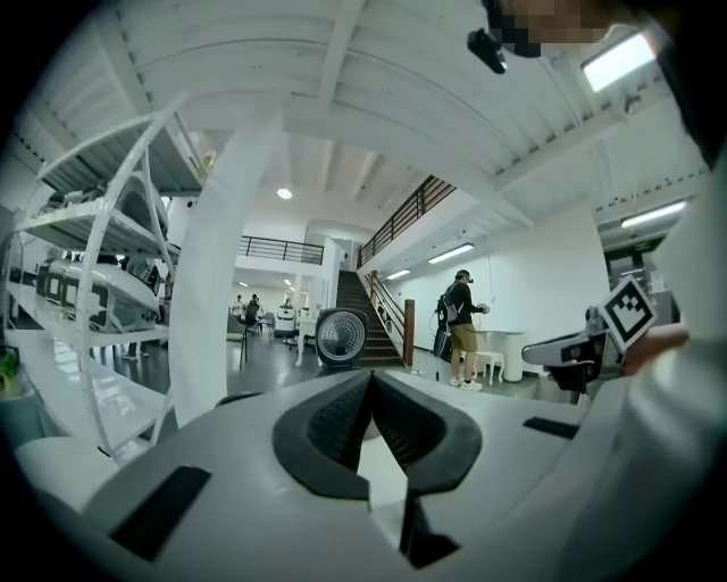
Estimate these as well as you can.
If I'm looking through this camera, how far away is the spot at pixel (x=325, y=160) (centimetres)? -> 429 cm
Estimate the camera's range to the spot at pixel (x=482, y=273). Give it in centimetres. -> 302 cm
Can you see whether the spot at pixel (x=406, y=329) or the lid at (x=342, y=338) is farther from the camera? -> the spot at pixel (x=406, y=329)
I'm wondering how far the spot at pixel (x=325, y=160) is from the lid at (x=342, y=338). Give it in centimetres. -> 544 cm
